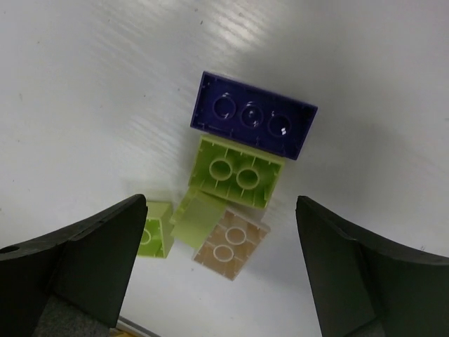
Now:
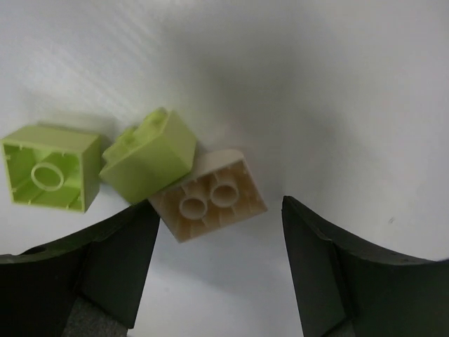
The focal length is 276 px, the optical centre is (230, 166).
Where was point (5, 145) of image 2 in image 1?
hidden
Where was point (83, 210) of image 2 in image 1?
[164, 256]
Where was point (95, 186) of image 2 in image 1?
[171, 239]
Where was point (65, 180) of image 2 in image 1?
[152, 237]
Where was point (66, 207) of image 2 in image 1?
[153, 255]
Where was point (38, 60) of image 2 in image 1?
[131, 161]
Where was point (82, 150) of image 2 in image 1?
[161, 215]
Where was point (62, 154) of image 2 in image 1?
[149, 220]
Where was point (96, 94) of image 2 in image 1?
[166, 176]
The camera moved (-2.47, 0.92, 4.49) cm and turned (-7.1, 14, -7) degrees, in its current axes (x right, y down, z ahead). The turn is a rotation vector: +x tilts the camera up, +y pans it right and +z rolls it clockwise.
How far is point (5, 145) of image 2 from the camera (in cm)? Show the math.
Match in image 1: hidden, so can't triangulate
Depth by eye ≈ 10.7 cm
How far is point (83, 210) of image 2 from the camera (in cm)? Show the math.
Match in image 1: (164, 256)
Lens distortion: small
Corrected for the turn = (164, 256) rotated by (7.1, -14, 7) degrees = (81, 213)
Parallax in y = 213 - 210 = 3 px, too small to triangulate
Depth by eye ≈ 12.2 cm
